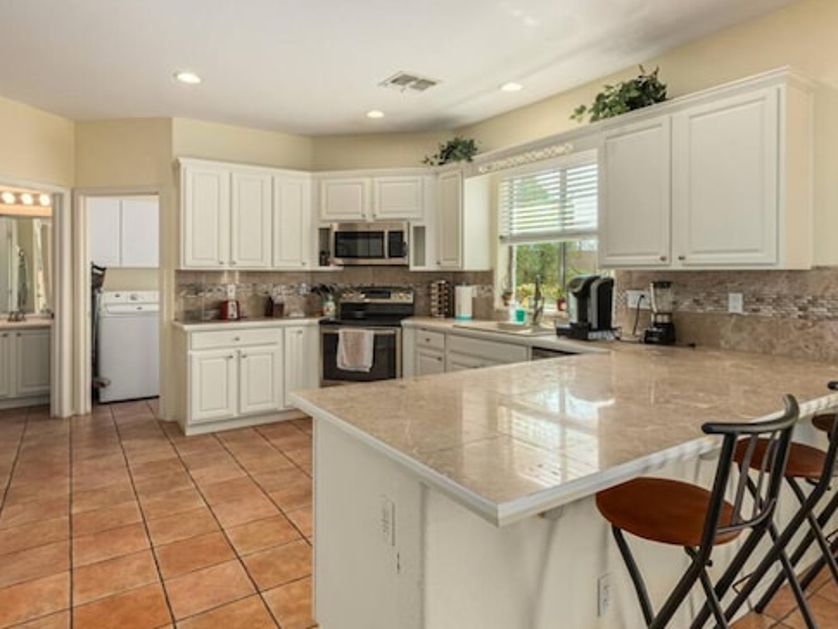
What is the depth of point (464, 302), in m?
4.746
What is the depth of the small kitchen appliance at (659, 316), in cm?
324.2
